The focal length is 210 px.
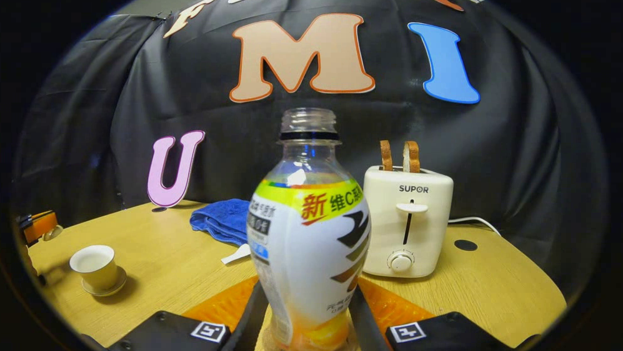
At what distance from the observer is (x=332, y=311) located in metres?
0.09

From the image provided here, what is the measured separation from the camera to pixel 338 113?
0.48 meters

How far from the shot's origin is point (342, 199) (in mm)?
77

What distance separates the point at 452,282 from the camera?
21.0 cm

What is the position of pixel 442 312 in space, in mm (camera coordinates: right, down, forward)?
(166, 187, 153)

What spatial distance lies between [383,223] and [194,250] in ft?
1.16

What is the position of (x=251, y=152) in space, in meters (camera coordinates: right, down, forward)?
(-0.175, -0.077, 0.568)

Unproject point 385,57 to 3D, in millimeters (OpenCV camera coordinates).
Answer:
(190, -350, 414)

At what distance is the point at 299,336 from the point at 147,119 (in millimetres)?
967

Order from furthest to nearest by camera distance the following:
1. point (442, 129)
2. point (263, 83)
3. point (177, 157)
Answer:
point (177, 157) > point (263, 83) > point (442, 129)

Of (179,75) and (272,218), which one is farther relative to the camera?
(179,75)

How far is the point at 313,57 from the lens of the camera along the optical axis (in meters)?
0.46

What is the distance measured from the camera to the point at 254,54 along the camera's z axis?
476 mm

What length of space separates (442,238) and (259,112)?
21.12 inches

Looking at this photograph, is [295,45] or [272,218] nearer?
[272,218]

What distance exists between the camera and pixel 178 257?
0.29 metres

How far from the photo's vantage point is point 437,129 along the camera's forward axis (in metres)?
0.42

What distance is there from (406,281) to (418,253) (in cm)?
6.0

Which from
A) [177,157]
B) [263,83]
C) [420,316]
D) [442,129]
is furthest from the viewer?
[177,157]

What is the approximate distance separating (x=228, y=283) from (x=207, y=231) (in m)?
0.23

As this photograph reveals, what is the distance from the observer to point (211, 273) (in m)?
0.26

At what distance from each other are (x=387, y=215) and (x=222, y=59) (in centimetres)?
68.4

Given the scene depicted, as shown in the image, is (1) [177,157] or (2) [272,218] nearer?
(2) [272,218]
